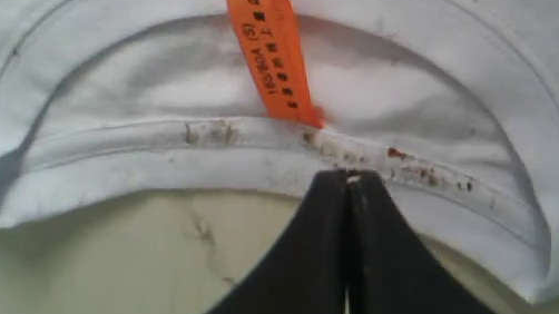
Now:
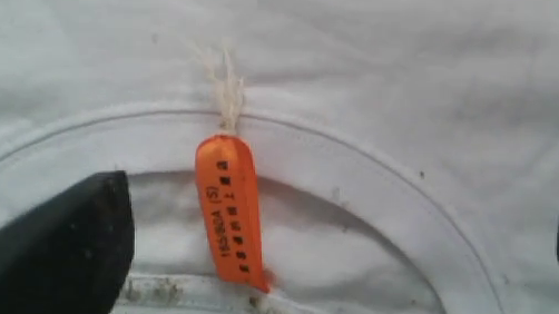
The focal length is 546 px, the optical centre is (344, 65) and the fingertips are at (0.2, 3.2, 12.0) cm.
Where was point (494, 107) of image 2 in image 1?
out of view
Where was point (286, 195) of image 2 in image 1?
[329, 32]
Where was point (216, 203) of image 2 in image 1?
[254, 40]
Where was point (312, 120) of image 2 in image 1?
out of view
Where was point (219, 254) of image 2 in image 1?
[266, 92]
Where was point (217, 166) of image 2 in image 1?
[249, 1]
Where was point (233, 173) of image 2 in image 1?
[266, 8]
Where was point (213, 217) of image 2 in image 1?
[253, 55]
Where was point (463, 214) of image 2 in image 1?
[524, 36]
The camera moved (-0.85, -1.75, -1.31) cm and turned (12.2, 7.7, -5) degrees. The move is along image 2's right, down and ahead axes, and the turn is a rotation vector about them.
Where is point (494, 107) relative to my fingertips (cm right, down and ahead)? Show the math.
Match in image 1: out of view, so can't triangulate
Depth by eye: about 17.0 cm
Right of the camera = (x - centre x) * depth / focal length = (494 - 344) * 17.0 / 546 = 4.7 cm
Down from the camera = (y - centre y) * depth / focal length = (107 - 65) * 17.0 / 546 = 1.3 cm
Offset = (right, down, depth) - fingertips = (4.7, 1.3, 17.0) - (0.2, 3.2, 12.0) = (4.5, -1.9, 5.0) cm
If I closed now, would that point be between the fingertips? no
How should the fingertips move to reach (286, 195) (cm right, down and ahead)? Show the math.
Match in image 1: (329, 32)
Lens distortion: small
With the camera's turn undone = (329, 32) rotated by (-12.2, -7.7, 5) degrees = (252, 145)
Parallax in y = 145 - 195 = -50 px
Pixels from centre = 145 - 65 = 80 px
Depth = (focal length * move down - pixels from centre * move ahead) / parallax = (546 * (-1.75) - 80 * (-1.31)) / (-50) = (-955.5 - (-104.8)) / (-50) = -850.7 / (-50) = 17.0 cm
Right of the camera = (x - centre x) * depth / focal length = (286 - 344) * 17.0 / 546 = -1.8 cm
Down from the camera = (y - centre y) * depth / focal length = (195 - 65) * 17.0 / 546 = 4.0 cm
Offset = (right, down, depth) - fingertips = (-1.8, 4.0, 17.0) - (0.2, 3.2, 12.0) = (-2.0, 0.8, 5.0) cm
If I closed now, would that point be between the fingertips? no
